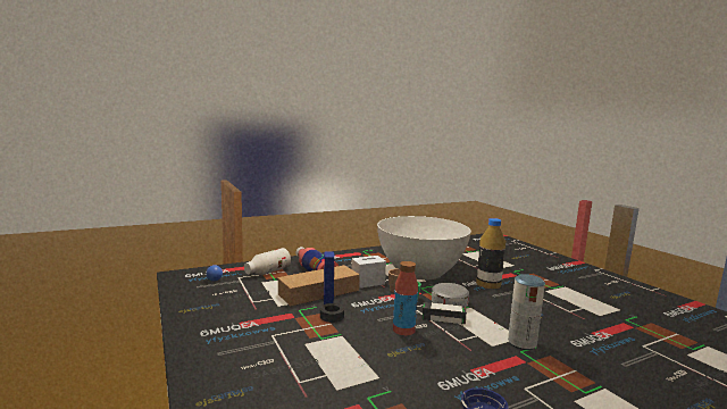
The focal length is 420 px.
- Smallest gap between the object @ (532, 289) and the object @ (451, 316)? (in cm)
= 9.0
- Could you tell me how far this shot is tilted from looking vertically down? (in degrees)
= 78
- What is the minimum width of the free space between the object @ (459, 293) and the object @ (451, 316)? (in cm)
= 2.9
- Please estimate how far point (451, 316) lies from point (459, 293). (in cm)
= 8.4
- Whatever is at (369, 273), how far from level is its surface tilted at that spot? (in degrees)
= 90
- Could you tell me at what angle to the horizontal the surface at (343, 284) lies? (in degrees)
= 89
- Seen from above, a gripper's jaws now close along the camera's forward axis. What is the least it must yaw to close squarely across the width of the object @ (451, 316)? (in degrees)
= 10
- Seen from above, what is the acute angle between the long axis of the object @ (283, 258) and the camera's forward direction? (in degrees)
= 39
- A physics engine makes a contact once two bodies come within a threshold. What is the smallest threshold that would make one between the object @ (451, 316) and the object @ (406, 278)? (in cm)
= 4.2
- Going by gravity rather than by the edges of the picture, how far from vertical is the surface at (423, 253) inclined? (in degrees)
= 17
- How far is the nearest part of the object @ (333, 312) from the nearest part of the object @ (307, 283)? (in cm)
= 6.3
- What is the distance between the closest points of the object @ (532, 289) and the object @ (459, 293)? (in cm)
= 13.6
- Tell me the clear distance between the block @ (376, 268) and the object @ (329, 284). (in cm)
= 9.5
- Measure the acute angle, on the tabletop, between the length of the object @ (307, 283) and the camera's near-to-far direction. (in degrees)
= 56
